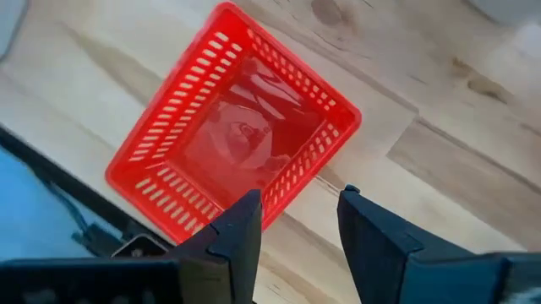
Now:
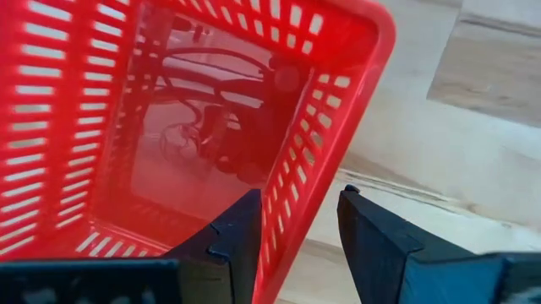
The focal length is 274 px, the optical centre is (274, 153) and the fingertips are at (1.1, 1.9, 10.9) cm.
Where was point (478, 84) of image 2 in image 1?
[416, 158]
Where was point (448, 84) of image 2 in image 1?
[400, 152]
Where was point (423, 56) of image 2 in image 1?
[390, 132]
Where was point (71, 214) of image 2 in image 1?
[160, 153]
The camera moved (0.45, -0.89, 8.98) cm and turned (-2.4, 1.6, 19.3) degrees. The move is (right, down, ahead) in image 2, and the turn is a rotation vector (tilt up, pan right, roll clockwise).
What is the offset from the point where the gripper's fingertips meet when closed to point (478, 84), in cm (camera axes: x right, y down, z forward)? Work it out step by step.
Match in image 1: (416, 158)
Lens distortion: small
Corrected for the turn = (416, 158) rotated by (2.4, -1.6, -19.3) degrees = (399, 101)
Disparity in x = 399 - 478 = -79 px
Pixels from centre = 399 - 274 = 125 px
Depth = (focal length * move right - pixels from centre * move ahead) / disparity = (274 * 0.45 - 125 * 8.98) / (-79) = (123.3 - 1122.5) / (-79) = -999.2 / (-79) = 12.6 cm
Right of the camera = (x - centre x) * depth / focal length = (478 - 274) * 12.6 / 274 = 9.4 cm
Down from the camera = (y - centre y) * depth / focal length = (84 - 153) * 12.6 / 274 = -3.2 cm
From the fingertips = (right, down, depth) - fingertips = (9.4, -3.2, 12.6) - (1.1, 1.9, 10.9) = (8.3, -5.1, 1.7) cm
Between the fingers? no
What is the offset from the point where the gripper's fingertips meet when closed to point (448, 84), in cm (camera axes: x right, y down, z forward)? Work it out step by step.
Match in image 1: (400, 152)
Lens distortion: small
Corrected for the turn = (400, 152) rotated by (2.4, -1.6, -19.3) degrees = (382, 101)
Disparity in x = 382 - 448 = -66 px
Pixels from centre = 382 - 274 = 108 px
Depth = (focal length * move right - pixels from centre * move ahead) / disparity = (274 * 0.45 - 108 * 8.98) / (-66) = (123.3 - 969.84) / (-66) = -846.54 / (-66) = 12.8 cm
Right of the camera = (x - centre x) * depth / focal length = (448 - 274) * 12.8 / 274 = 8.1 cm
Down from the camera = (y - centre y) * depth / focal length = (84 - 153) * 12.8 / 274 = -3.2 cm
From the fingertips = (right, down, depth) - fingertips = (8.1, -3.2, 12.8) - (1.1, 1.9, 10.9) = (7.0, -5.1, 1.9) cm
Between the fingers? no
